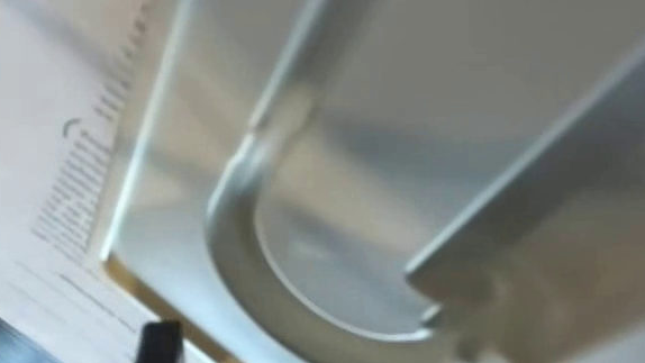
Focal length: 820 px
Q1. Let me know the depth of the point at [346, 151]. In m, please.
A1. 0.147

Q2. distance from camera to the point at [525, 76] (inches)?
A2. 4.8

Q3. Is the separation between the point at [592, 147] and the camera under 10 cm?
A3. nope

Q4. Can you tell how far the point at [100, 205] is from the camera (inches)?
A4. 7.6

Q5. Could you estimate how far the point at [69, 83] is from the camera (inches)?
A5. 6.6

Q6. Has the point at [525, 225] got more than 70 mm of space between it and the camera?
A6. yep

